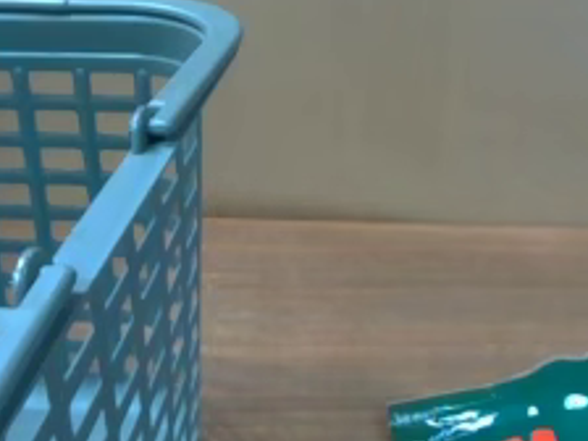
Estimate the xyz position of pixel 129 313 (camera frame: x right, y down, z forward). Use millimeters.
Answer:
(-60, 34, 333)

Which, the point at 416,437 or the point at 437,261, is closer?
the point at 416,437

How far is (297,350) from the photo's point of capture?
2.106ft

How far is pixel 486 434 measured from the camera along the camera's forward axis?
20.27 inches

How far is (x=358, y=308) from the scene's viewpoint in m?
0.678

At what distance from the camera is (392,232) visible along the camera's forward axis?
0.771 m

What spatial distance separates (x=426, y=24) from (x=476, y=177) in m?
0.150

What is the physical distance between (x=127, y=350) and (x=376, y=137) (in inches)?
18.59

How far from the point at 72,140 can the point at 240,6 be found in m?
0.272

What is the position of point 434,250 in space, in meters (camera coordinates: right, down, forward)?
(0.124, 0.026, 0.740)

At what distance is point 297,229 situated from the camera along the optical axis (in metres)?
0.786

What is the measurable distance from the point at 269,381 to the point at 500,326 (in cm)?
17.8

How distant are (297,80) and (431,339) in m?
0.254

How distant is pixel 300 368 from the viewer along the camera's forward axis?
24.47 inches

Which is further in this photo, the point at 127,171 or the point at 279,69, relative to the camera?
the point at 279,69

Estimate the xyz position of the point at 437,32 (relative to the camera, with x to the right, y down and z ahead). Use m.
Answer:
(0.120, -0.157, 0.695)

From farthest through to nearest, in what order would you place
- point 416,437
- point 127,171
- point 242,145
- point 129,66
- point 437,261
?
point 242,145 → point 437,261 → point 416,437 → point 129,66 → point 127,171

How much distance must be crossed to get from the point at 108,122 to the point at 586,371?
1.083 feet

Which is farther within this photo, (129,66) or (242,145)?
(242,145)

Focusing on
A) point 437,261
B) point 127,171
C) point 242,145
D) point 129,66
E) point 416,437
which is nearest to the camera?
point 127,171

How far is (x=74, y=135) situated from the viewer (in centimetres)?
49.0

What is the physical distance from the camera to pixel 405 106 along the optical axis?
2.408 feet

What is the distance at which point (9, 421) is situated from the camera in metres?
0.213
